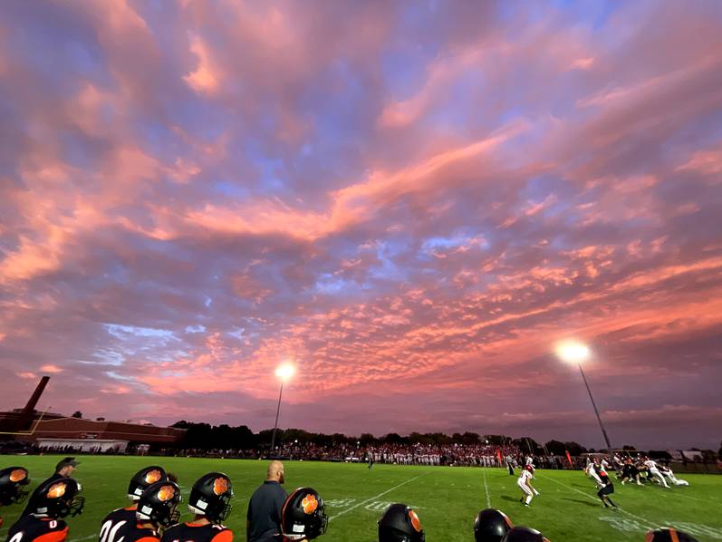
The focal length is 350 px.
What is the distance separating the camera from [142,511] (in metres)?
4.57

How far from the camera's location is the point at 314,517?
4065 mm

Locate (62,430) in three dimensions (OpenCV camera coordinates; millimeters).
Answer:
(-63422, 34292, 74140)

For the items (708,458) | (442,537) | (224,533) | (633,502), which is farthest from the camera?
(708,458)

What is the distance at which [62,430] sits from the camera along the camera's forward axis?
74141 millimetres

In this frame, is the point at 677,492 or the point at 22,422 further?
the point at 22,422

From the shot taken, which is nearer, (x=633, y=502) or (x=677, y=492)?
(x=633, y=502)

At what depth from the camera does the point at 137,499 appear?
5684 mm

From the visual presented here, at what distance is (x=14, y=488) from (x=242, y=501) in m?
10.4

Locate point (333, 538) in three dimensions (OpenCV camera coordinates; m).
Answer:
(-0.73, 7.26, 9.38)

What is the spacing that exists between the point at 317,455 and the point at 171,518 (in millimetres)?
68515

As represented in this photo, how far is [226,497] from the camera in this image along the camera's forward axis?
15.0ft

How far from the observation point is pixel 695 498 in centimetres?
1885

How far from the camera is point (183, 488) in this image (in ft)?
58.0

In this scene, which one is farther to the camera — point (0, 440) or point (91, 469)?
point (0, 440)

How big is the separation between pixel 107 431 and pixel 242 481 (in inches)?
3067

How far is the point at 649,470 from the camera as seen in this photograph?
1089 inches

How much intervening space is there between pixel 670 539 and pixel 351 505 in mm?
14388

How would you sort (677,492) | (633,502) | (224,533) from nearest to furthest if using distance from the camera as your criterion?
(224,533) < (633,502) < (677,492)

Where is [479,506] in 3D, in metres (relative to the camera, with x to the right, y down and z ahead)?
(5.17, 10.29, 15.14)

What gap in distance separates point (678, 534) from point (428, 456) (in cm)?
6673

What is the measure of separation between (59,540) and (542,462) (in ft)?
229

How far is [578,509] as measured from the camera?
592 inches
